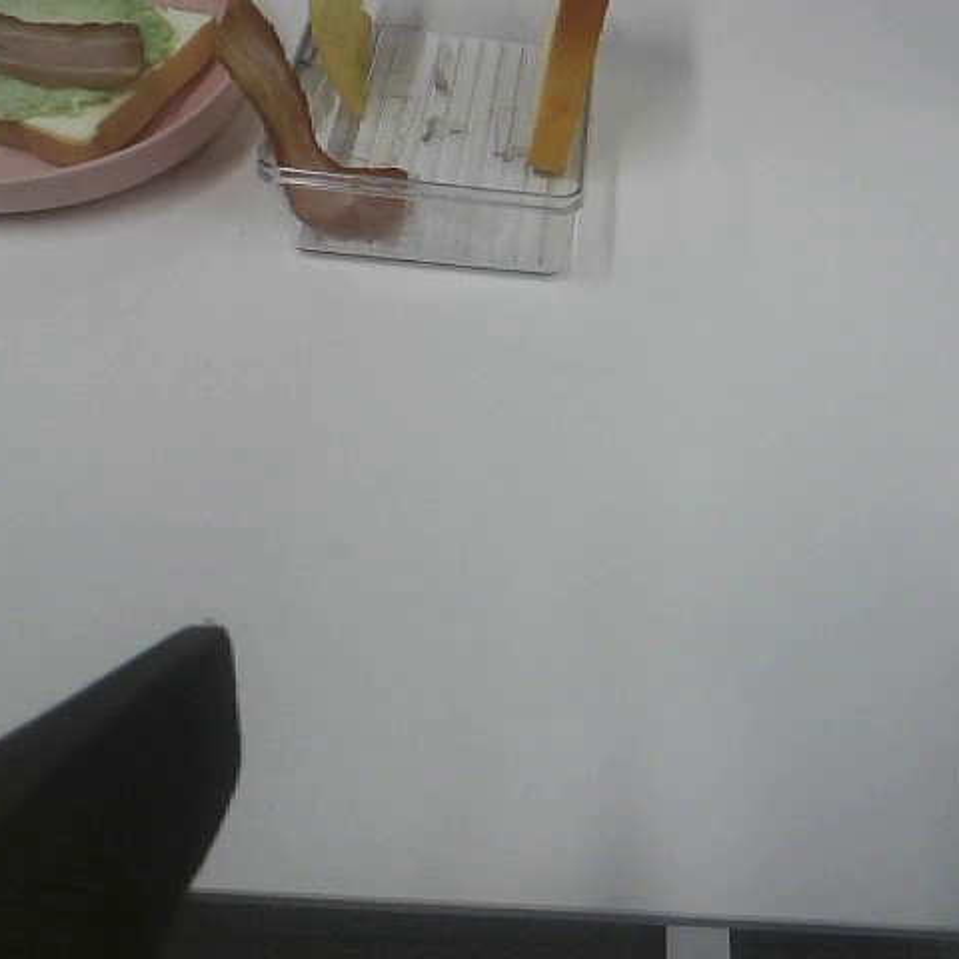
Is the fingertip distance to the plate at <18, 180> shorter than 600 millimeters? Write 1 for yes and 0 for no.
1
